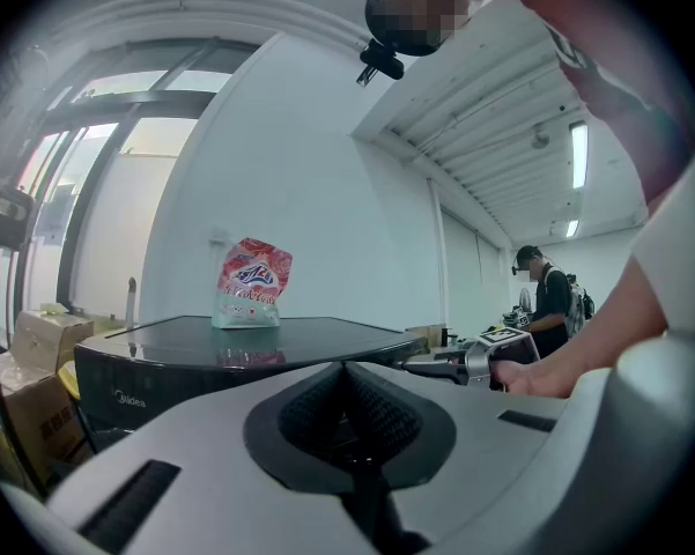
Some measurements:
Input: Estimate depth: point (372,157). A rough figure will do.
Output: About 59 inches.
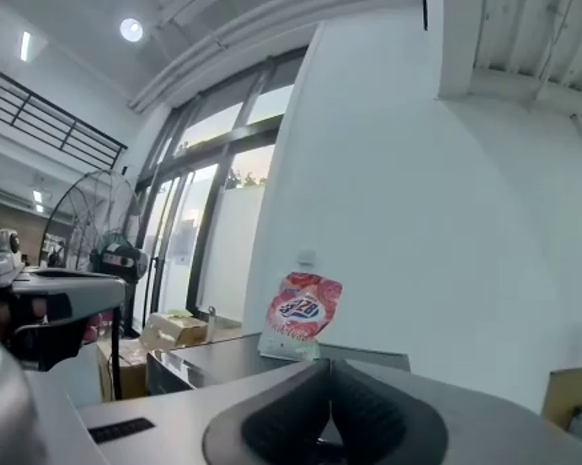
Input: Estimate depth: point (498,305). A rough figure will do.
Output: About 24 inches.
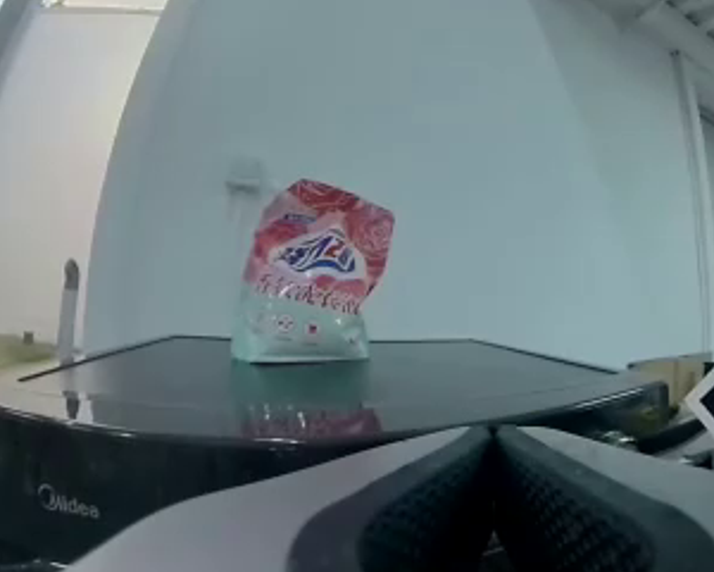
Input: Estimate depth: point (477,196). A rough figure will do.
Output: About 42 inches.
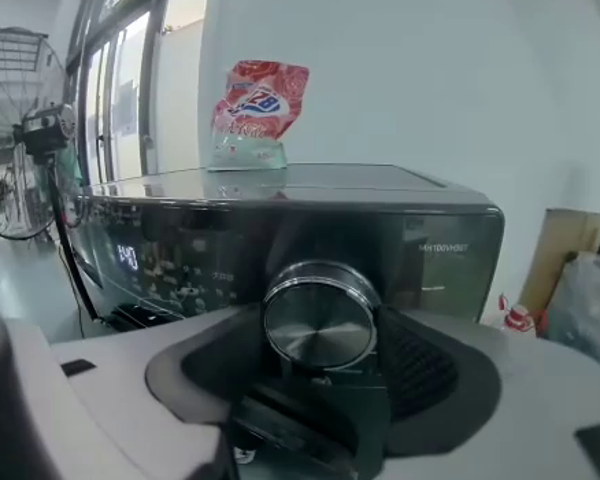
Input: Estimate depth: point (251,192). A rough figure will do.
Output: About 5 inches.
